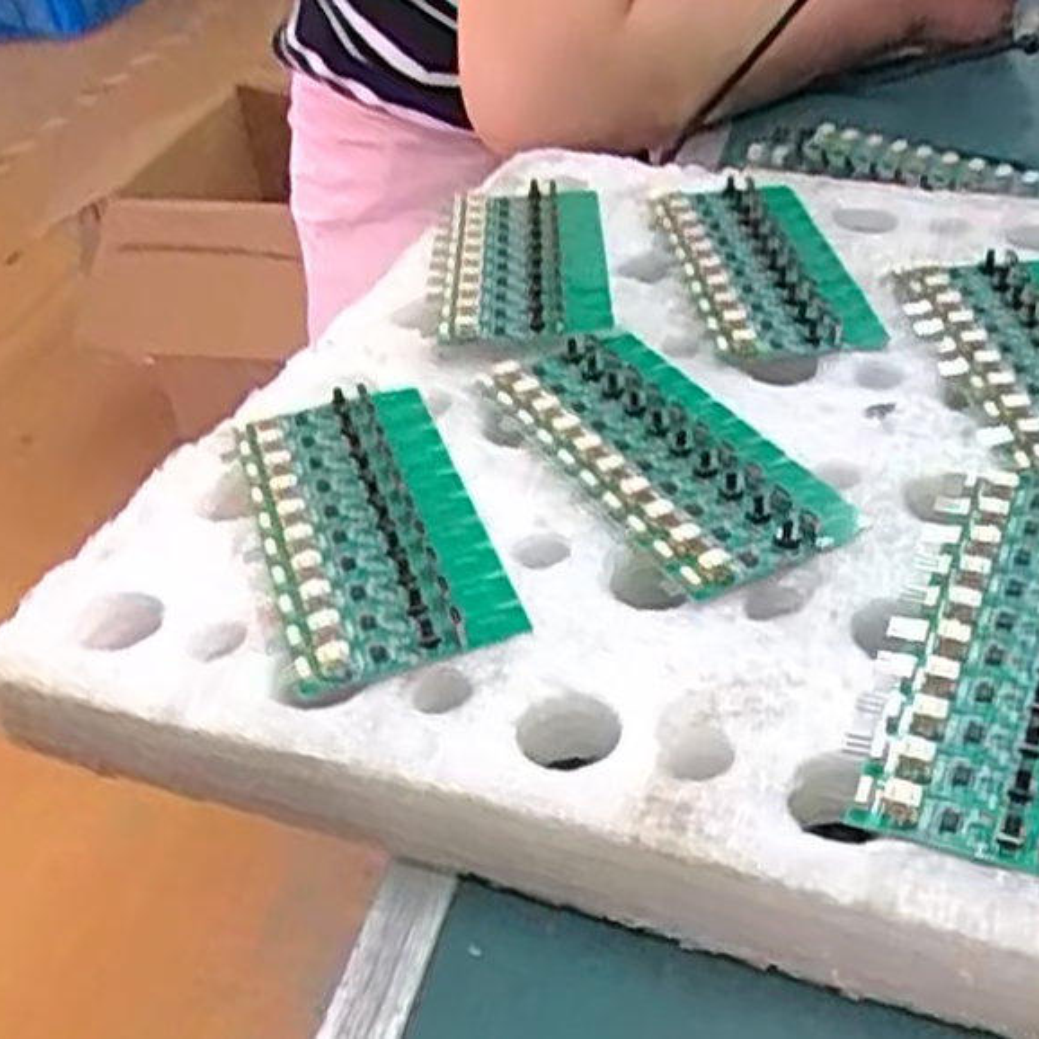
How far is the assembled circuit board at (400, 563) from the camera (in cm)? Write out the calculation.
Edges: (333, 389), (428, 664)
True size ≈ 8.7 cm
Size in the image = √((428 - 333)² + (664 - 389)²) = 291 px
Focal length ≈ 1350 px
Depth = focal length · true size / size in the image = 1350 · 8.7 / 291 = 40.4 cm
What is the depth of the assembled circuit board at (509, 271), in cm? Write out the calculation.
Edges: (428, 263), (607, 263)
True size ≈ 7.1 cm
Size in the image = 607 - 428 = 179 px
Depth = focal length · true size / size in the image = 1350 · 7.1 / 179 = 53.5 cm
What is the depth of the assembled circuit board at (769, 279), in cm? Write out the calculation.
Edges: (651, 201), (885, 346)
True size ≈ 10.7 cm
Size in the image = √((885 - 651)² + (346 - 201)²) = 275 px
Depth = focal length · true size / size in the image = 1350 · 10.7 / 275 = 52.5 cm
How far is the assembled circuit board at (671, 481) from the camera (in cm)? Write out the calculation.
Edges: (558, 345), (787, 567)
True size ≈ 10.1 cm
Size in the image = √((787 - 558)² + (567 - 345)²) = 319 px
Depth = focal length · true size / size in the image = 1350 · 10.1 / 319 = 42.7 cm
